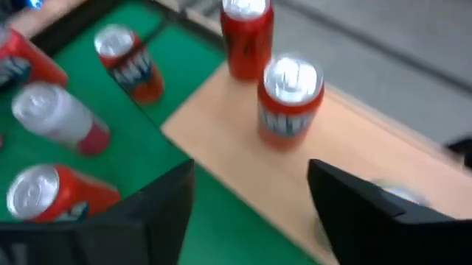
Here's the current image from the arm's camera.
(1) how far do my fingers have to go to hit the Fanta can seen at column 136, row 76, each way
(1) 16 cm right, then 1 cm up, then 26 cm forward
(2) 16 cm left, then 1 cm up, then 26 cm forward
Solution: (2)
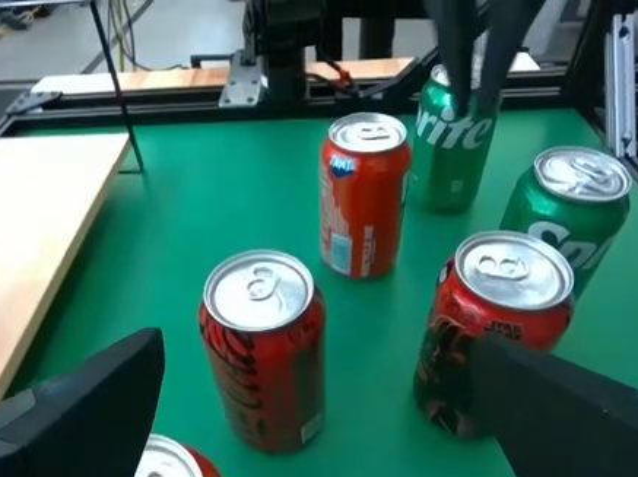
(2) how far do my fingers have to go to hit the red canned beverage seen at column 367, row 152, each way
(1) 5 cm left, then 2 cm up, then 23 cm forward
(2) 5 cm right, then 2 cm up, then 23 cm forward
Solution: (2)
